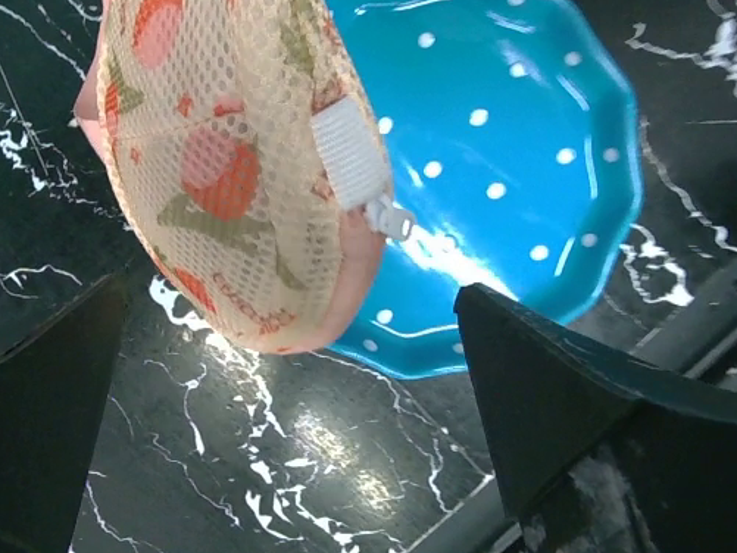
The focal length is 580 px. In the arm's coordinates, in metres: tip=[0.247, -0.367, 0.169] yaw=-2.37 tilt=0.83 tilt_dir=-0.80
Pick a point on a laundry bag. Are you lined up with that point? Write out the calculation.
Laundry bag: pixel (234, 128)
Going straight down, the gripper lands at: (294, 295)
Gap right in the image ~ -0.013 m
Gap up in the image ~ 0.039 m
Image right, in the arm's axes = (cos(yaw), sin(yaw)) = (cos(-2.37), sin(-2.37)) = (-0.717, -0.697)
Image up, in the arm's axes = (-sin(yaw), cos(yaw)) = (0.697, -0.717)
Move = gap right * image right + gap up * image up = -0.013 * (-0.717, -0.697) + 0.039 * (0.697, -0.717) = (0.037, -0.019) m
Goal = tip + move = (0.247, -0.367) + (0.037, -0.019) = (0.284, -0.386) m
Length of the move = sqrt(0.037**2 + (-0.019)**2) = 0.042 m
Lined up (within 0.02 m)? 0.042 >= 0.02, so no
